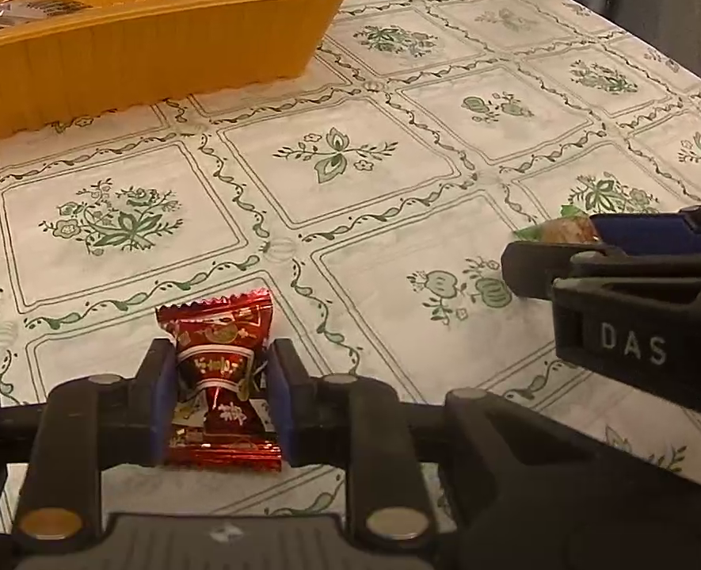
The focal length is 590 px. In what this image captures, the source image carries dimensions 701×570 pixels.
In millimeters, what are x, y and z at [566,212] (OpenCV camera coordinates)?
(94, -28, 242)

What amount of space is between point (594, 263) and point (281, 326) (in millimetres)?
96

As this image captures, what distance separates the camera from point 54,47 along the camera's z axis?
0.660 ft

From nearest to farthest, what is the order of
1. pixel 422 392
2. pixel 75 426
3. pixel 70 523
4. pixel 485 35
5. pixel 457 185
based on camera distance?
1. pixel 70 523
2. pixel 75 426
3. pixel 422 392
4. pixel 457 185
5. pixel 485 35

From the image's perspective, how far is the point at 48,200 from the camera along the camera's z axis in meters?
0.21

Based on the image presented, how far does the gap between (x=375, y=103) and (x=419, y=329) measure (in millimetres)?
139

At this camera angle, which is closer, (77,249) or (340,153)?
(77,249)

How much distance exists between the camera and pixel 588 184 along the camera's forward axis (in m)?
0.26

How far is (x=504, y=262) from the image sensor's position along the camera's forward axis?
0.20 m

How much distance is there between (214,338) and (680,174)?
0.25 m

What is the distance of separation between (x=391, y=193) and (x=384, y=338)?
2.85 inches

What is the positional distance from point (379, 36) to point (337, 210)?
0.17 meters

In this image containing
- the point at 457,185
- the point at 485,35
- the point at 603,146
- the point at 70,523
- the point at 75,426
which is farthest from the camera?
the point at 485,35

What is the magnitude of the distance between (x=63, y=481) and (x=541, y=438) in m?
0.07

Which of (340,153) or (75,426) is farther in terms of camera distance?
(340,153)

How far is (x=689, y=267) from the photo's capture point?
117 mm

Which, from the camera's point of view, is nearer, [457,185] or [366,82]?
[457,185]

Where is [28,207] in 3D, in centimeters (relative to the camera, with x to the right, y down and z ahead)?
(-12.5, -2.9, 20.4)

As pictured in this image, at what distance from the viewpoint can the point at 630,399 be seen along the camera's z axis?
18.1 centimetres

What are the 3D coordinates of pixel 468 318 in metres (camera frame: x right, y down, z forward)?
(0.040, 0.012, 0.197)

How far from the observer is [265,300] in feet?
0.54

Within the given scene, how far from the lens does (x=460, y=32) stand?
355 millimetres

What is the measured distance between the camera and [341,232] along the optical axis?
0.713 ft
